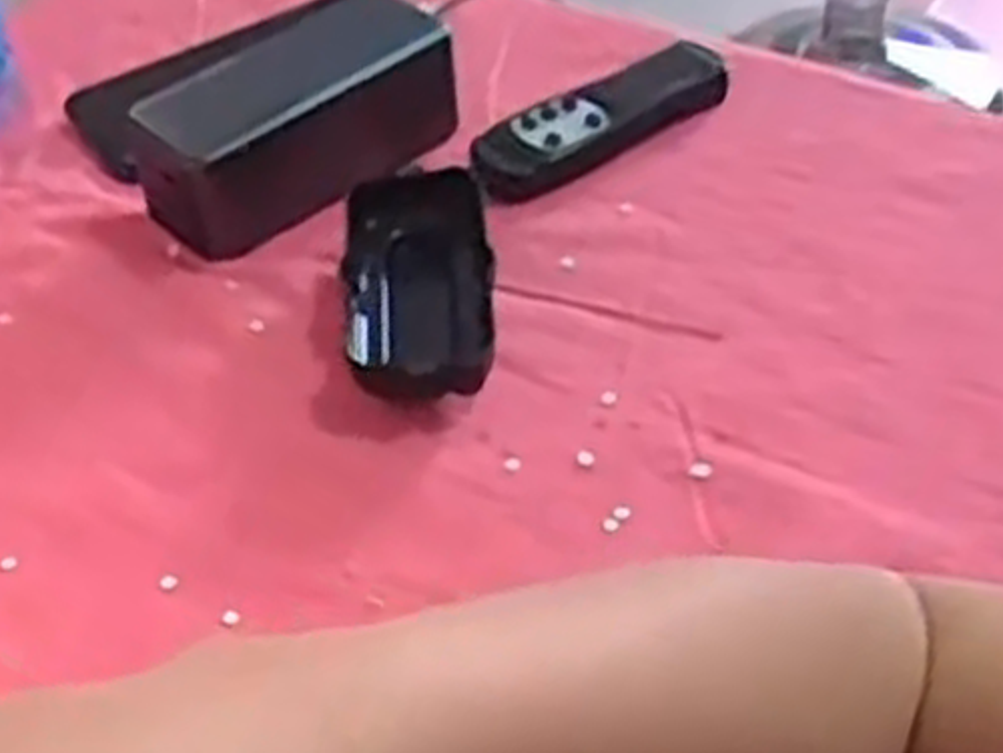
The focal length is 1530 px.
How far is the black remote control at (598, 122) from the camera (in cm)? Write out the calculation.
Edges: (477, 180), (722, 57)
True size parallel to the image plane ≈ 11.2 cm
Size in pixels = √((722 − 477)² + (180 − 57)²) = 274 px
Distance = focal length × true size ÷ size in pixels = 1530 × 11.2 ÷ 274 = 62.5 cm
